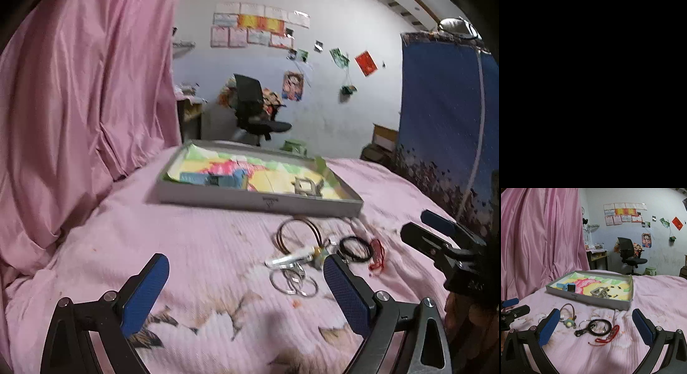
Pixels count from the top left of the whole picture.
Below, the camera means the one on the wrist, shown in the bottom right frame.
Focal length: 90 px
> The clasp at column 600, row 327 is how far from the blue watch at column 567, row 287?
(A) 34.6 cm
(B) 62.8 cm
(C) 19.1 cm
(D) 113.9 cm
(C) 19.1 cm
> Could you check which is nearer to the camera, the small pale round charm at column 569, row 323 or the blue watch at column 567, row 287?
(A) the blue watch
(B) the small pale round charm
(B) the small pale round charm
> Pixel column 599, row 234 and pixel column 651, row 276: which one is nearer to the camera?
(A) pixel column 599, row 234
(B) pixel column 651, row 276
(B) pixel column 651, row 276
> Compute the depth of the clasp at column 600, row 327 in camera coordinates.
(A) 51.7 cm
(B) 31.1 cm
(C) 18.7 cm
(C) 18.7 cm
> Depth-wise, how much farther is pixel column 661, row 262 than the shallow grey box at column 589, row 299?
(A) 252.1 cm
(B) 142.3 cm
(B) 142.3 cm
